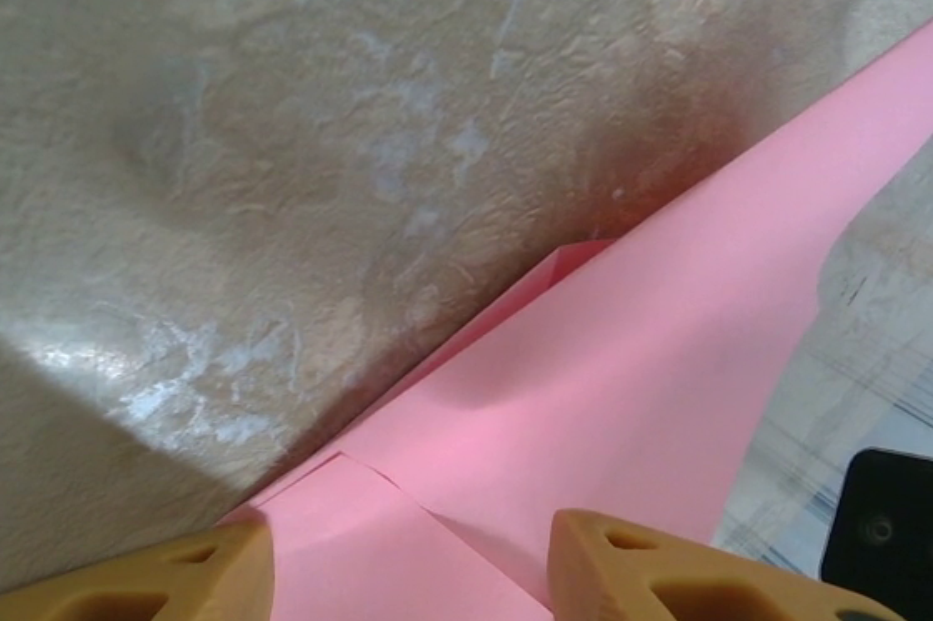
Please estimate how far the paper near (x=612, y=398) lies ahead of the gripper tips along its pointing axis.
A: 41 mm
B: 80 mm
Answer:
A
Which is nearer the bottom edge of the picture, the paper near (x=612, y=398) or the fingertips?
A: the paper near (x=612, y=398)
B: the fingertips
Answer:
B
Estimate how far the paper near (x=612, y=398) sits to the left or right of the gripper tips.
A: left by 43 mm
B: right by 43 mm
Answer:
B
